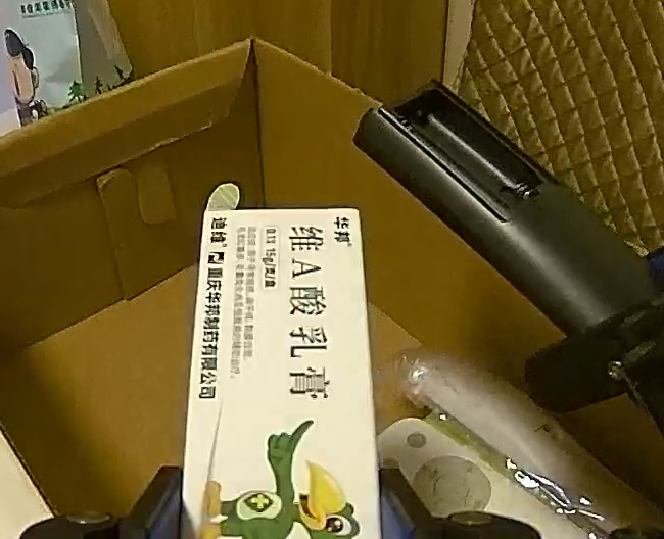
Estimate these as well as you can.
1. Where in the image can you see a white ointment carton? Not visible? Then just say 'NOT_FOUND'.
(282, 404)
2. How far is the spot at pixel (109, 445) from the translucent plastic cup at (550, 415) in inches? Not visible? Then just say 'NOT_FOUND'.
NOT_FOUND
